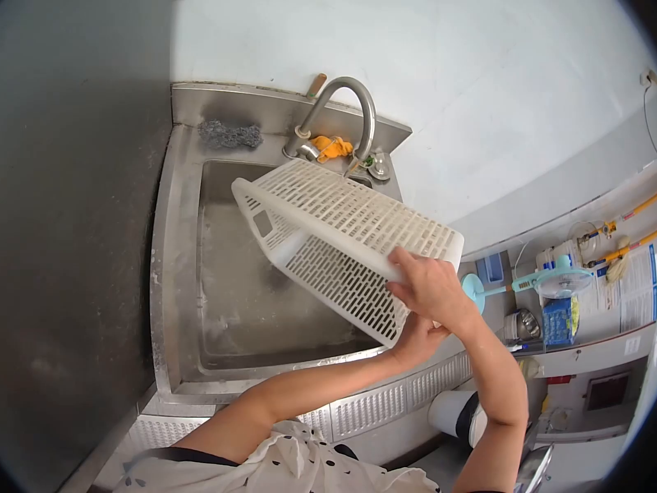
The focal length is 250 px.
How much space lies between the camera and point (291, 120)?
0.62 m

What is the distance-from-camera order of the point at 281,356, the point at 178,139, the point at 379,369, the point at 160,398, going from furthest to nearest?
the point at 281,356 > the point at 178,139 > the point at 160,398 > the point at 379,369

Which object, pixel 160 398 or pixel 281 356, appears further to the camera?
pixel 281 356

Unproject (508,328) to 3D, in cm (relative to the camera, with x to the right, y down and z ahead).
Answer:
(223.7, 103.5, 240.5)

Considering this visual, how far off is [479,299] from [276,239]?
2.35 m

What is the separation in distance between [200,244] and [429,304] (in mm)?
698

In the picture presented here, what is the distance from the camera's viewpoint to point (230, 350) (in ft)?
2.16

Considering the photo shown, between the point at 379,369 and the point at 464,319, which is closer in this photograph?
the point at 464,319

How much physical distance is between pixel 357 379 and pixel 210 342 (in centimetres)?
53.0

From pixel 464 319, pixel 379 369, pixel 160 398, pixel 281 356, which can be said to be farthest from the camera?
pixel 281 356

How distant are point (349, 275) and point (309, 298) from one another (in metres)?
0.18

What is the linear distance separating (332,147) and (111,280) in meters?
0.65

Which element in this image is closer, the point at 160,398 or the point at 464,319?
the point at 464,319

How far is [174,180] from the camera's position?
51.2cm

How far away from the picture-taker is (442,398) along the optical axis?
1.64 meters

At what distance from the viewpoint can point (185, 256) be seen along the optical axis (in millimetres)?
479

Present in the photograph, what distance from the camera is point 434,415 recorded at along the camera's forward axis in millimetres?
1627

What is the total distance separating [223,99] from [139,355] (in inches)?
24.22

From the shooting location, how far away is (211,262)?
725 millimetres

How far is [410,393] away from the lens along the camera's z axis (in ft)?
5.23

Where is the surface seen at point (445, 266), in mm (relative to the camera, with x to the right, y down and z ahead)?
(152, 27, 302)

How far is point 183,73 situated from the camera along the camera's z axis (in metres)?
0.42

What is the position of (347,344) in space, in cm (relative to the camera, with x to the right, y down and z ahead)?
(6.8, 33.7, 82.7)
